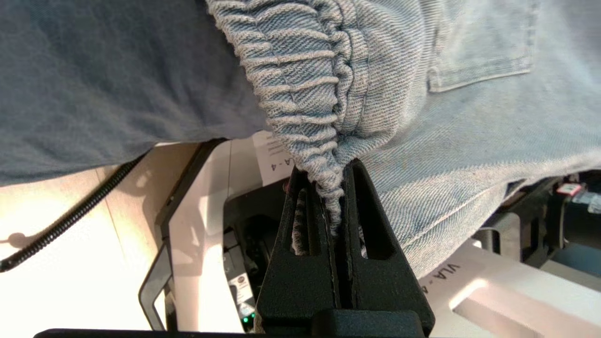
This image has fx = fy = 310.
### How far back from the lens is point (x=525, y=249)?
About 396 millimeters.

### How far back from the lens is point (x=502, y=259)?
About 310 millimeters.

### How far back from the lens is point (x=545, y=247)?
About 420 millimeters.

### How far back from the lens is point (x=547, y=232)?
About 412 millimeters.

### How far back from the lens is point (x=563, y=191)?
About 393 millimeters.

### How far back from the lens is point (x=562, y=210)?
About 390 millimeters.

